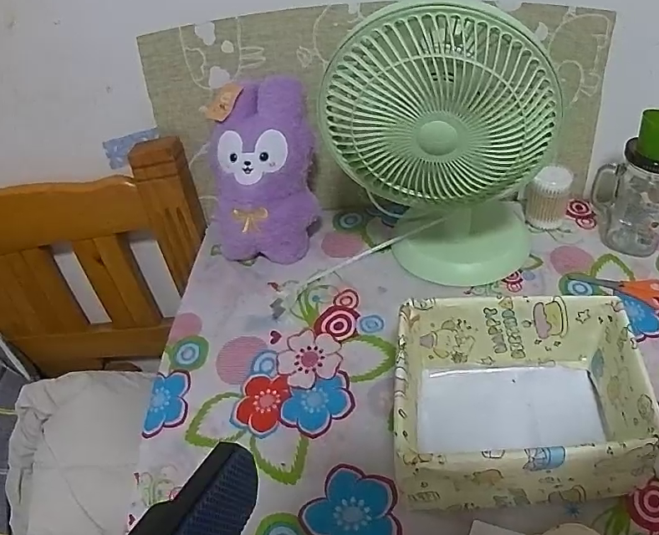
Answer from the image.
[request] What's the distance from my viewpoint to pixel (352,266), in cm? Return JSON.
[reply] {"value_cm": 62.8}
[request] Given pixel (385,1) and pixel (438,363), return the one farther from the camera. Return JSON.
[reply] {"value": "pixel (385,1)"}
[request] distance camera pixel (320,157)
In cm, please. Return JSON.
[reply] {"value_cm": 68.0}
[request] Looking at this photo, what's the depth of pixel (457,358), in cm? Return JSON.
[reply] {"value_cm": 46.1}
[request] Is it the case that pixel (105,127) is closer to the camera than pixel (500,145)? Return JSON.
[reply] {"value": false}
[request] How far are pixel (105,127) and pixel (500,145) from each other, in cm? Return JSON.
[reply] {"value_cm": 53.7}
